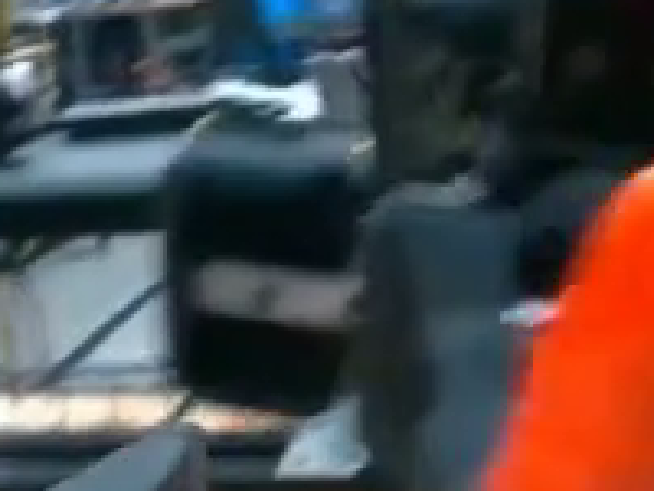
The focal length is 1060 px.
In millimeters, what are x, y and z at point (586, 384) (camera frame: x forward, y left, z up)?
(142, -36, -19)

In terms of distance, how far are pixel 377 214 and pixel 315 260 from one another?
0.03 metres

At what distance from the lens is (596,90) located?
215mm

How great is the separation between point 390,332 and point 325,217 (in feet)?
0.10

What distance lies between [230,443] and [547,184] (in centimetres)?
52.8

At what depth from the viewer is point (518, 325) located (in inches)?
7.67

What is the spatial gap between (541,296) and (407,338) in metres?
0.04

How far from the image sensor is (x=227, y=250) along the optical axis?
225 millimetres

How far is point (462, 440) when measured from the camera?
17.7cm

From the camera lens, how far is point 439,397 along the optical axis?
0.605ft

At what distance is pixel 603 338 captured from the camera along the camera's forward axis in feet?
0.46

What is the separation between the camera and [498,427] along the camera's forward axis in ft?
0.58

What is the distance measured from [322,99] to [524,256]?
93.8 cm

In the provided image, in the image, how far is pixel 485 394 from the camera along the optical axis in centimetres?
18.3

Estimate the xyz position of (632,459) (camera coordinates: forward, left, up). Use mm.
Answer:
(140, -42, -29)

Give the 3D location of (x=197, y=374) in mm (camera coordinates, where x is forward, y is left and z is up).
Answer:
(240, 28, -29)

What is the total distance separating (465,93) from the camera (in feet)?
1.04
